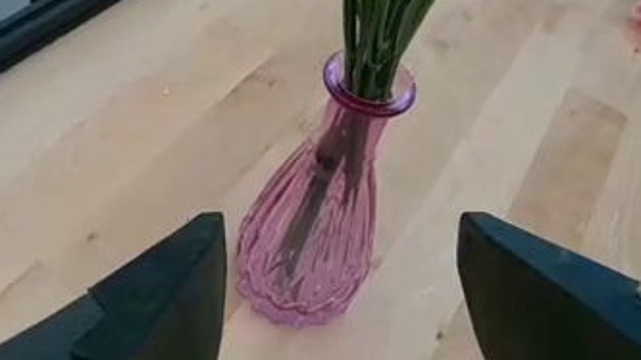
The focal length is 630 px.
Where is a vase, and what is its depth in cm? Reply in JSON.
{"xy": [318, 214], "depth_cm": 27.7}
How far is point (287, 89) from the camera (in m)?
0.436
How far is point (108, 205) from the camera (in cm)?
35.0
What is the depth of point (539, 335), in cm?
7.9
